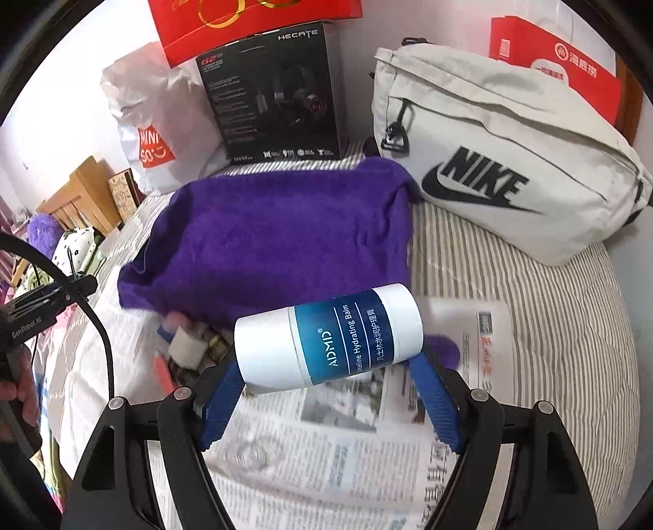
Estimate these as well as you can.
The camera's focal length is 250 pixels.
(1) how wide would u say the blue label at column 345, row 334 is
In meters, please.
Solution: Maybe 0.035 m.
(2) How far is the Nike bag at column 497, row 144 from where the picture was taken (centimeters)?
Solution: Estimated at 18.5 cm.
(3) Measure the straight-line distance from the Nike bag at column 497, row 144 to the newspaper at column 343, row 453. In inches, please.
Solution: Looks like 12.2 in.
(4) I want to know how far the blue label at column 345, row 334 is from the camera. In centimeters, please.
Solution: Depth: 9.1 cm.
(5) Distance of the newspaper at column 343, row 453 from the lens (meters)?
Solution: About 0.155 m from the camera.
